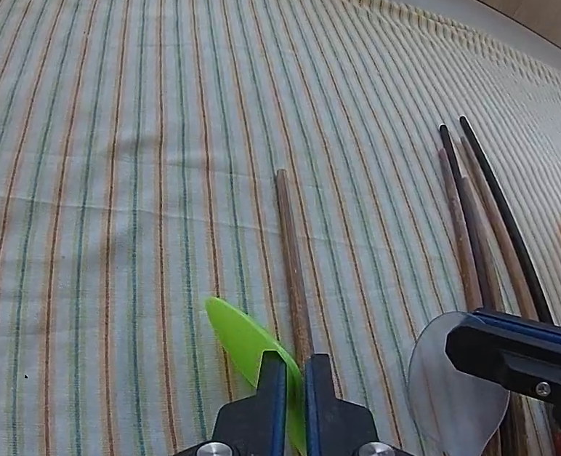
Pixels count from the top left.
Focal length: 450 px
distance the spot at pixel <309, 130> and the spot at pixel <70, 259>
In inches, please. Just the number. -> 4.8
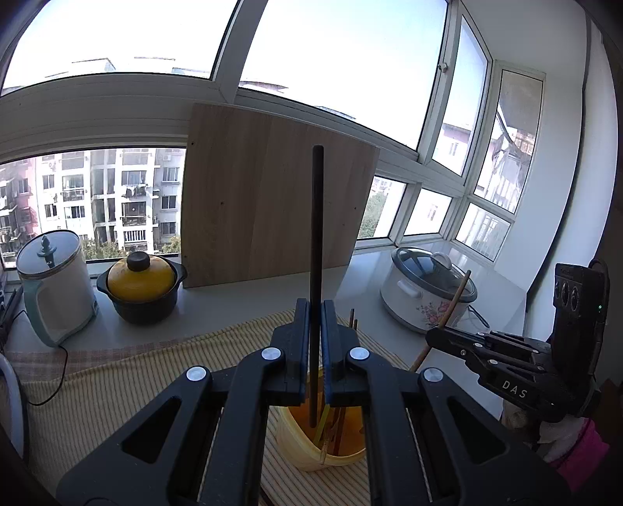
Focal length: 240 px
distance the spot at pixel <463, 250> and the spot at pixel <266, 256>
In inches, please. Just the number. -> 58.1
